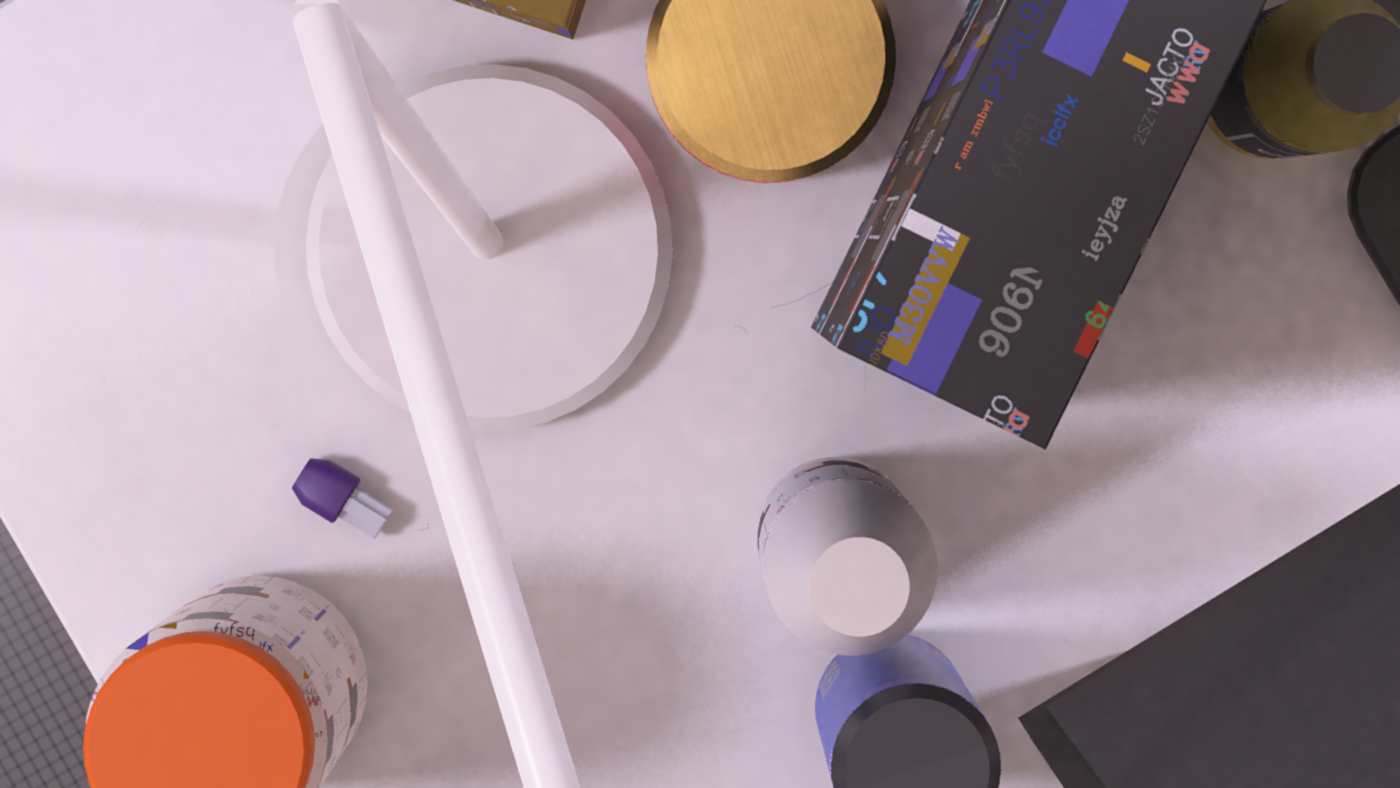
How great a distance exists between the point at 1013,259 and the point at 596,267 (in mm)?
224

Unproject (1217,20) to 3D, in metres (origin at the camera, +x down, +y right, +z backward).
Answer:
(-0.106, 0.147, -0.895)

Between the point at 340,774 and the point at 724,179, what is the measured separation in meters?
0.25

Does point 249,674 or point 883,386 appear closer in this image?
point 249,674

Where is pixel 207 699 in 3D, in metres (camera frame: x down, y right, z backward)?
(0.093, -0.150, -0.960)

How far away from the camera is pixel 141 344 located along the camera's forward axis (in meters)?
1.10

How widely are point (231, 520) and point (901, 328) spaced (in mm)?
310

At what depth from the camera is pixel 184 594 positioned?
1.11 meters

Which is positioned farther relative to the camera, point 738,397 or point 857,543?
point 738,397

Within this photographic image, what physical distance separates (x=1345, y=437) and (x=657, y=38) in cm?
28.0

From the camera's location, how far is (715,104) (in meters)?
1.06

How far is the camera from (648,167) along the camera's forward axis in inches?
42.73

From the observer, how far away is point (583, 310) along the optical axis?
3.558ft

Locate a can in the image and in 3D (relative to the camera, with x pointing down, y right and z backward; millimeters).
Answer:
(903, 722), at (102, 63, -975)

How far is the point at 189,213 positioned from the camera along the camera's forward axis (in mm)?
1100

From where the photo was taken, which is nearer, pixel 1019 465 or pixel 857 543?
pixel 857 543

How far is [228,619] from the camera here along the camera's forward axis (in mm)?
981

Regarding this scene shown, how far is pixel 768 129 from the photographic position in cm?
106.4
